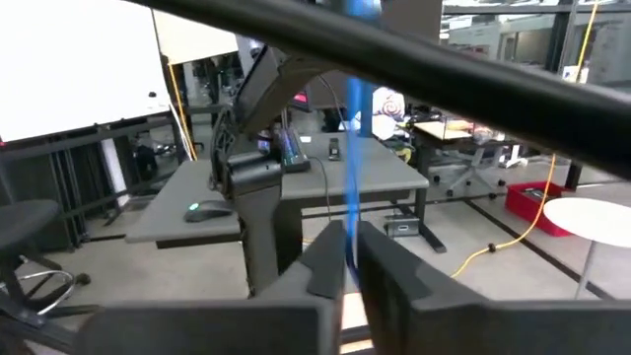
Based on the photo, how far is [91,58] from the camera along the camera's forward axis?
228.9 centimetres

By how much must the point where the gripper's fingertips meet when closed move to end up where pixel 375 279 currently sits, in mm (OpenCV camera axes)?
(3, 6, -31)

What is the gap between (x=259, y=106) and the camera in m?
0.319

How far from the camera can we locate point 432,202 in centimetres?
301.3

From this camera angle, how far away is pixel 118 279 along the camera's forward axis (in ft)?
6.698

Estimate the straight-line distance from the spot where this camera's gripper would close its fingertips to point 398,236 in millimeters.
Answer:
2490

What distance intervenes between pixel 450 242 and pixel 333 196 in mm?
1868

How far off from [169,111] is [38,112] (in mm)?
971

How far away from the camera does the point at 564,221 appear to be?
1307 millimetres

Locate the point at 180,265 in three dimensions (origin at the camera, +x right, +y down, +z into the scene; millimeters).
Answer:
(-964, 598, 2170)

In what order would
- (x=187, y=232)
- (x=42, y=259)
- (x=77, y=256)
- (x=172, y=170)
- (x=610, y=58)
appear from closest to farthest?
(x=187, y=232) → (x=42, y=259) → (x=77, y=256) → (x=172, y=170) → (x=610, y=58)

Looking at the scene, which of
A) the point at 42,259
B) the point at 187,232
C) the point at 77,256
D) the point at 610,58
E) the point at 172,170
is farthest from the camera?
the point at 610,58

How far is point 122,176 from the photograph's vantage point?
2863 mm

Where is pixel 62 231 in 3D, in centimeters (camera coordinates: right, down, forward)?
(-188.3, 38.3, 228.7)

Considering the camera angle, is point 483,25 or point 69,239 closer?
point 69,239

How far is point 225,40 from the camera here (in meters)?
3.043

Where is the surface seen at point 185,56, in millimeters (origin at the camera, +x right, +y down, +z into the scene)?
(-1266, -1137, 2949)

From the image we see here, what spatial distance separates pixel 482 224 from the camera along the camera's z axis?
260.1 cm

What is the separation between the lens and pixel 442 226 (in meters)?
2.597

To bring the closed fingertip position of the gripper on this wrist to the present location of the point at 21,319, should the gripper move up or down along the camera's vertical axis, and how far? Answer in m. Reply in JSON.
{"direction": "down", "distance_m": 0.175}

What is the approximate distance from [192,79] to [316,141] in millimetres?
2552

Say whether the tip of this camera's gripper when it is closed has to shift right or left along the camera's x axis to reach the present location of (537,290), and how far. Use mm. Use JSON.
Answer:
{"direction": "right", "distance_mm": 1265}

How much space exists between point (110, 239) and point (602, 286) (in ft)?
11.169

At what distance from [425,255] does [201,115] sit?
254.7 cm

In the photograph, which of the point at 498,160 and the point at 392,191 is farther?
the point at 498,160

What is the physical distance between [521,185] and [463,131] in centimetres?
116.7

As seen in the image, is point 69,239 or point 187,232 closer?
point 187,232
